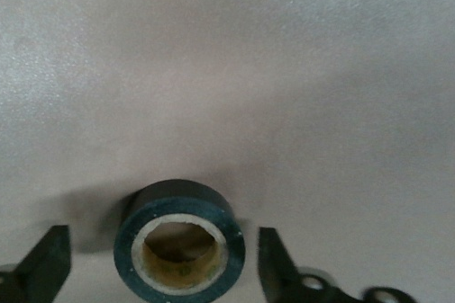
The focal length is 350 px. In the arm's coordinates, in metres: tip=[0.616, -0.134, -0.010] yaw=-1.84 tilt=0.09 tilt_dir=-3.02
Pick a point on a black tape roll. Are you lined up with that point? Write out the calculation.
Black tape roll: at (176, 283)
Where the gripper would land: (163, 252)
Gap right in the image: about 0.005 m
Gap up in the image: about -0.005 m
Image right, in the arm's axes = (cos(yaw), sin(yaw)) = (cos(-1.84), sin(-1.84)) = (-0.266, -0.964)
Image up, in the arm's axes = (-sin(yaw), cos(yaw)) = (0.964, -0.266)
Move = gap right * image right + gap up * image up = 0.005 * (-0.266, -0.964) + (-0.005) * (0.964, -0.266) = (-0.006, -0.003) m
Goal = tip + move = (0.616, -0.134) + (-0.006, -0.003) = (0.610, -0.137) m
Distance to move = sqrt((-0.006)^2 + (-0.003)^2) = 0.007 m
Lined up (within 0.02 m)? 0.007 < 0.02, so yes
